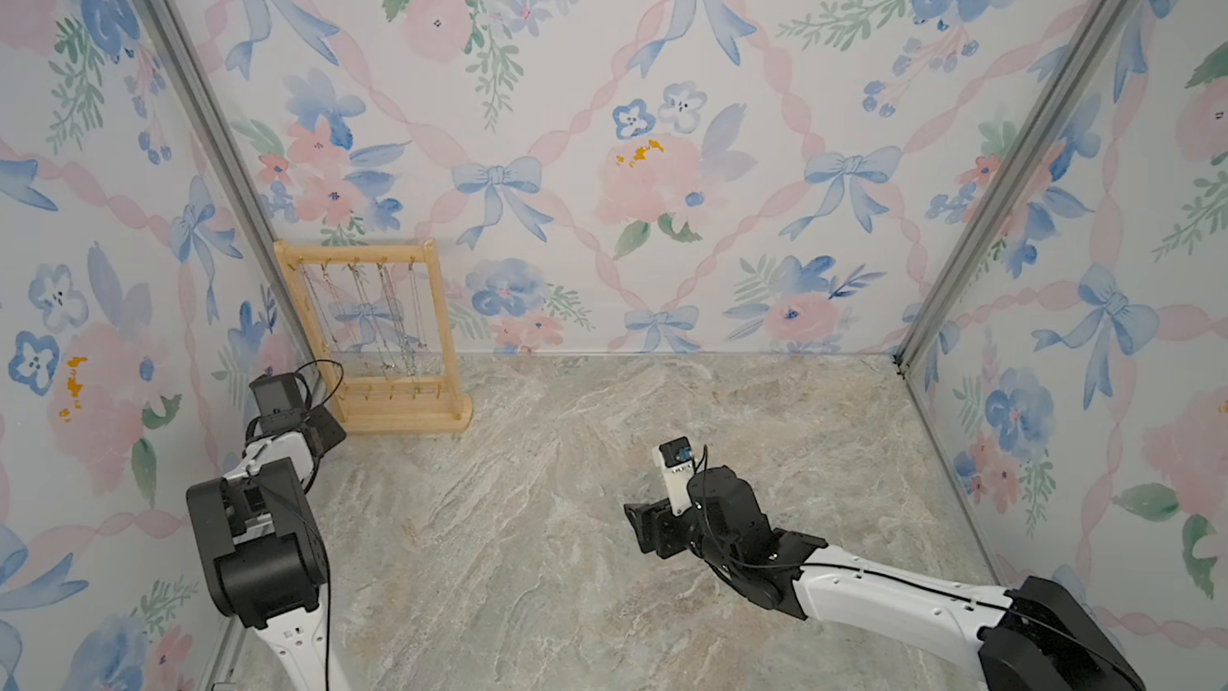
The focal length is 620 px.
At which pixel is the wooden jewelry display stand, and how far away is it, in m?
(427, 405), 1.128 m
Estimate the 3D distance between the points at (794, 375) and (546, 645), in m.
0.706
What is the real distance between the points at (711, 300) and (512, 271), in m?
0.376
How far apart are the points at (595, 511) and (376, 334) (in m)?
0.581
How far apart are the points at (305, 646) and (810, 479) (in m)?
0.817
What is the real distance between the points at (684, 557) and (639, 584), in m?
0.086
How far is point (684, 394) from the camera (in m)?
1.180
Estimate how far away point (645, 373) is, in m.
1.215
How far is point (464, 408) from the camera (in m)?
1.135
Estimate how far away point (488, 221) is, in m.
1.040
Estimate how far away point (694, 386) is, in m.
1.192
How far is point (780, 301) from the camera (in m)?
1.174
